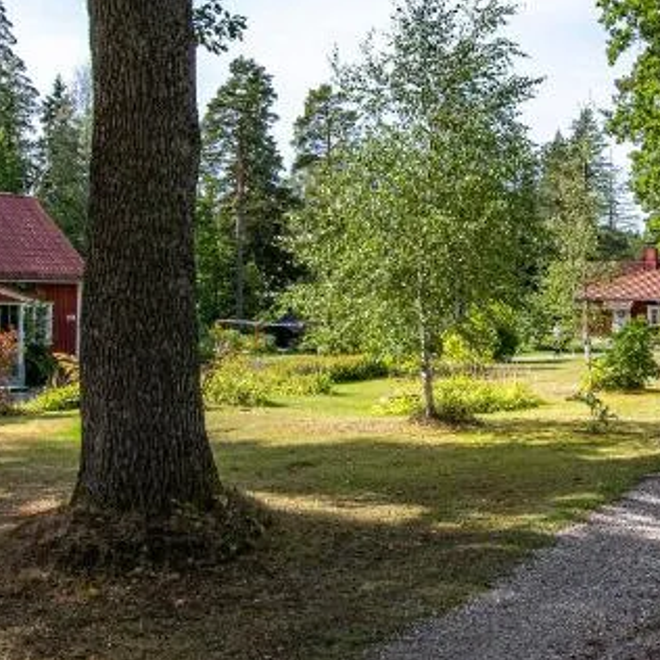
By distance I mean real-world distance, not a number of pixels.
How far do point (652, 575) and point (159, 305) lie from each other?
364cm

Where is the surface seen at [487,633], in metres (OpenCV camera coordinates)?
(0.83, 1.59, 5.01)

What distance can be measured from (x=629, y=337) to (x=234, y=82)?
32.7 m

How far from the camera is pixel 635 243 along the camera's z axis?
232ft

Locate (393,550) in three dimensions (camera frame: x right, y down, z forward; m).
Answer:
(0.46, 1.55, 6.74)

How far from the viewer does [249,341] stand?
26681 mm

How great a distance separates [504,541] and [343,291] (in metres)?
7.31

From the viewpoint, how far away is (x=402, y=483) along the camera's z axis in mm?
9425

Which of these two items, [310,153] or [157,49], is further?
[310,153]

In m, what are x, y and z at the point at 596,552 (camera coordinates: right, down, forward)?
(1.87, 1.54, 6.58)

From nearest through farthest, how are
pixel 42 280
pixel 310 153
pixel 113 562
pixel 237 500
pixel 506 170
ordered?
pixel 113 562 < pixel 237 500 < pixel 506 170 < pixel 42 280 < pixel 310 153

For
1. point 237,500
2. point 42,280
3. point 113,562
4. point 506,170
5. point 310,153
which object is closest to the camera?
point 113,562

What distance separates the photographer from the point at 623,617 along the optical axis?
5.23 meters

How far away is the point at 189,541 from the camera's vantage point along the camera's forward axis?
6.11 metres

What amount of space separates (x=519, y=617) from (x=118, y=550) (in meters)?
2.48

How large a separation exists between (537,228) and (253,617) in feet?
32.3

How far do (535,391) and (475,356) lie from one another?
18.8 feet

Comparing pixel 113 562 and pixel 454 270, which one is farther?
pixel 454 270

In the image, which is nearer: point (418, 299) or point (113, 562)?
point (113, 562)

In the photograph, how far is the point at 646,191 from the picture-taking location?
25.5 metres

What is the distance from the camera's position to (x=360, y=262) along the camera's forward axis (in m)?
13.4

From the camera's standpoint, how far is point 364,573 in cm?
615

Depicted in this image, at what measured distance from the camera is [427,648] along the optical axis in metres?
4.81
